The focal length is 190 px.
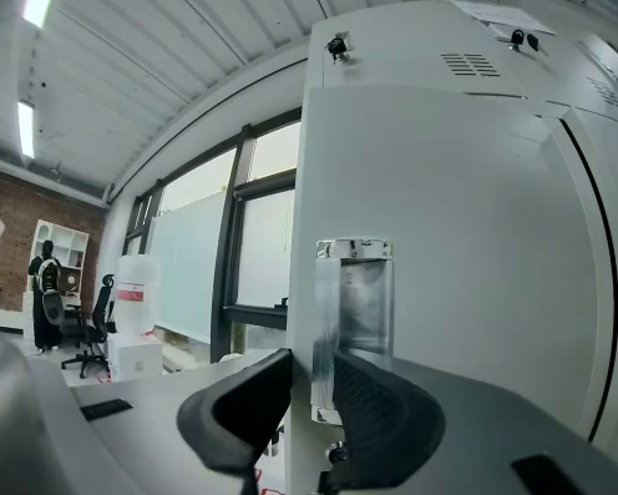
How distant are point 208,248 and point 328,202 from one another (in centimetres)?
153.4

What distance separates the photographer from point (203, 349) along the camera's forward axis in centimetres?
130.7

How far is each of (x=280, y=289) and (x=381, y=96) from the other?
3.243 ft

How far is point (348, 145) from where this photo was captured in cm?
12.8

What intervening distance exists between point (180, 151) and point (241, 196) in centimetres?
128.8

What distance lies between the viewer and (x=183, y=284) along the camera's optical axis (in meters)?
1.490

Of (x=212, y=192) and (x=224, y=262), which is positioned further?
(x=212, y=192)

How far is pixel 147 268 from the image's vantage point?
0.952m

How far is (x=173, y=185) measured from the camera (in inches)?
82.96

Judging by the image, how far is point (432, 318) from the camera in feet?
0.316

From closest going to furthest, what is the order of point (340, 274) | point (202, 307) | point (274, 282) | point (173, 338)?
point (340, 274) → point (274, 282) → point (202, 307) → point (173, 338)

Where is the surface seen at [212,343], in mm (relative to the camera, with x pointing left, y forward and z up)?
(625, 1054, -612)

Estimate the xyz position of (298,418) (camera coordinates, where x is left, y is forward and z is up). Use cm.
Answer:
(0.8, 9.7, -11.1)

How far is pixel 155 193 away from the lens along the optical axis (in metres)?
2.175

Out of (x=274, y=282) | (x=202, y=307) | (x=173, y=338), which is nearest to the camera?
(x=274, y=282)

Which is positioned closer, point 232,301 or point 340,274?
point 340,274

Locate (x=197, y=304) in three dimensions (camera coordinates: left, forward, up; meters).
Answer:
(0.902, 1.356, -0.456)

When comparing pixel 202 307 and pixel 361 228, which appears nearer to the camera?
pixel 361 228

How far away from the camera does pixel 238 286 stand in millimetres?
1184

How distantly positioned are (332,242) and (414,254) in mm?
51

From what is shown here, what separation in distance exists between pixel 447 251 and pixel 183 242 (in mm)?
1984

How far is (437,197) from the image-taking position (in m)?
0.109

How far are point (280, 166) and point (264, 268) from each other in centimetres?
72.9
